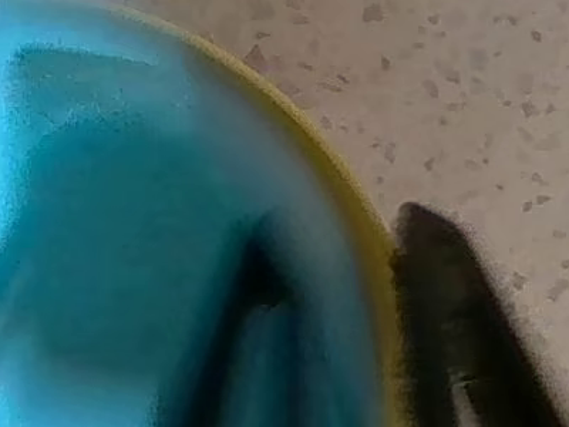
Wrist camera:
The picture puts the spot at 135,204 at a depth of 17 cm.
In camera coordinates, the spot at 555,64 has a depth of 19 cm.
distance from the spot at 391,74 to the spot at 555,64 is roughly 3 cm
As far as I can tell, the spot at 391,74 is 19 cm from the camera.
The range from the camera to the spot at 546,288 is 20 cm.
